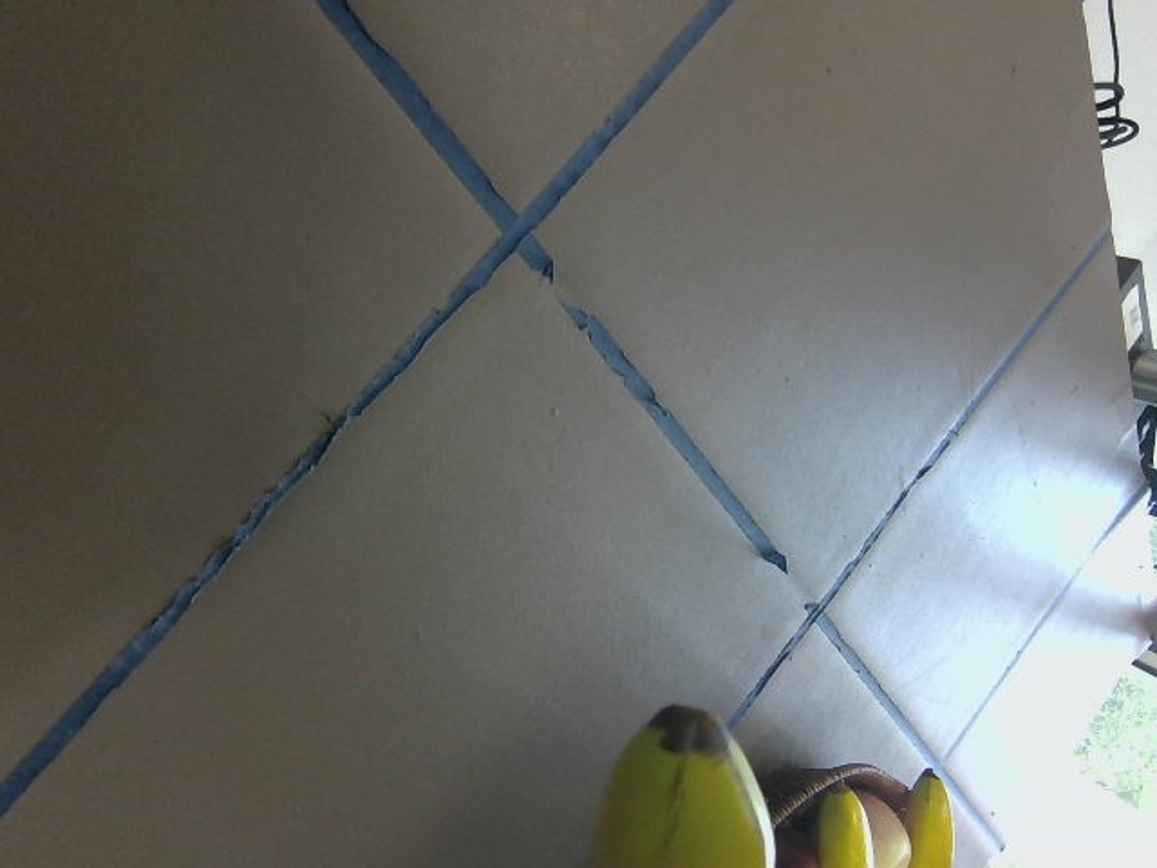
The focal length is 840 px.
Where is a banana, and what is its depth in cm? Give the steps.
Pixel: (684, 805)
Opposite edges: (608, 786), (756, 786)
Size in pixels = 756 − 608 = 148 px
Real size ≈ 2.8 cm
Depth = focal length × real size / size in pixels = 840 × 2.8 / 148 = 15.9 cm
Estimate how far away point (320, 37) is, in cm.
28.3
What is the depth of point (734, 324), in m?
0.453
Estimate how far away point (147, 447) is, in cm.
29.7
